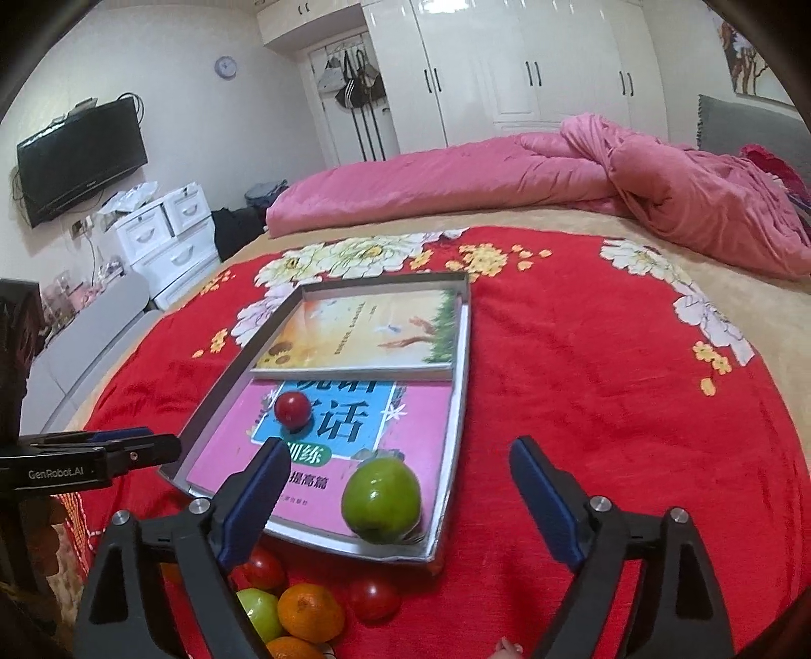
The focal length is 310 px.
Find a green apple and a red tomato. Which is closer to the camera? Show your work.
Green apple: at (380, 500), depth: about 14.0 cm
Red tomato: at (293, 408), depth: about 22.6 cm
Depths: 14.0 < 22.6
Closer: green apple
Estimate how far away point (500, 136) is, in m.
1.93
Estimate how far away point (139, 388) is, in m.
0.33
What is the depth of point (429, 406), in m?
0.24
